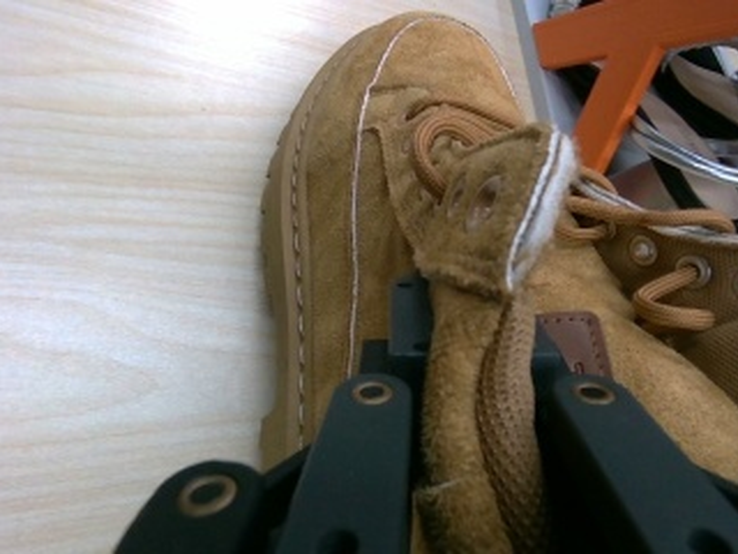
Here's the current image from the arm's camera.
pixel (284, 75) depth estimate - 254 millimetres
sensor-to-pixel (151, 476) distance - 172 millimetres
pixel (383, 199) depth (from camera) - 150 millimetres
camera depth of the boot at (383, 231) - 143 millimetres
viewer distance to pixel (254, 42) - 255 millimetres
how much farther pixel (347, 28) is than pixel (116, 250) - 87 millimetres
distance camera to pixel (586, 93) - 317 millimetres
